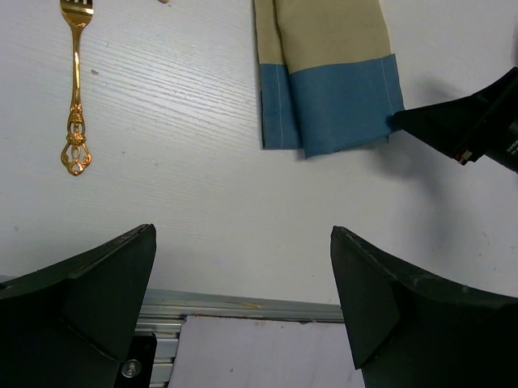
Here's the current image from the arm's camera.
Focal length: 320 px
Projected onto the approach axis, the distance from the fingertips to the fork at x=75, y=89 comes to 0.185 metres.
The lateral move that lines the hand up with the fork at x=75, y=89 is 0.164 metres left.
